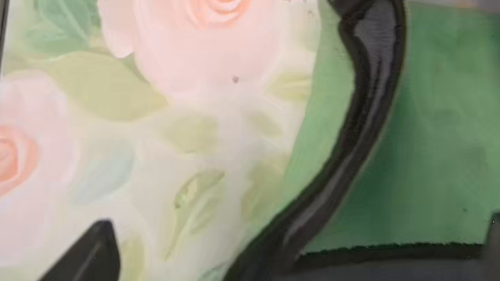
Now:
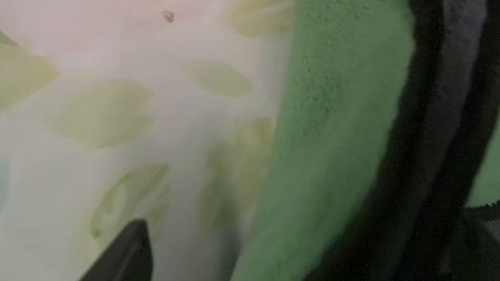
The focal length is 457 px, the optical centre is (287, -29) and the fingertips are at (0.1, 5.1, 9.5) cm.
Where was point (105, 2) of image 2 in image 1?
[199, 65]
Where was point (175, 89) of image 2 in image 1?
[234, 124]
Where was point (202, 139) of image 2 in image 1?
[247, 160]
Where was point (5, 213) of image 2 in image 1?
[129, 181]
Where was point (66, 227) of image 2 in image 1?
[160, 198]
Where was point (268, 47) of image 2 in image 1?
[294, 109]
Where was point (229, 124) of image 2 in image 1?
[264, 153]
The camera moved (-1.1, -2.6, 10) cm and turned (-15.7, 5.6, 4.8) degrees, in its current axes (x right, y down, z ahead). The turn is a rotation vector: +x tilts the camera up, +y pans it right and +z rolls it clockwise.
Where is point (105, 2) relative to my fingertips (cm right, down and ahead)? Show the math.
Match in image 1: (199, 65)
Lens distortion: small, but non-square pixels can throw off triangulation
Depth by eye ≈ 15.3 cm
Right of the camera = (x − centre x) × depth ÷ focal length = (105 − 287) × 15.3 ÷ 457 = -6.1 cm
Down from the camera = (y − centre y) × depth ÷ focal length = (2 − (-29)) × 15.3 ÷ 457 = 1.0 cm
Offset = (right, down, depth) − fingertips = (-6.1, 1.0, 15.3) − (0.1, 5.1, 9.5) = (-6.2, -4.1, 5.8) cm
Between the fingers? no
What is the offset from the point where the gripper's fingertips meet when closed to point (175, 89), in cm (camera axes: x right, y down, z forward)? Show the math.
Match in image 1: (234, 124)
Lens distortion: small, but non-square pixels can throw off triangulation
Depth by eye ≈ 15.5 cm
Right of the camera ≈ -3.8 cm
Down from the camera ≈ 3.7 cm
Offset = (right, down, depth) − fingertips = (-3.8, 3.7, 15.5) − (0.1, 5.1, 9.5) = (-3.9, -1.4, 6.0) cm
Between the fingers? no
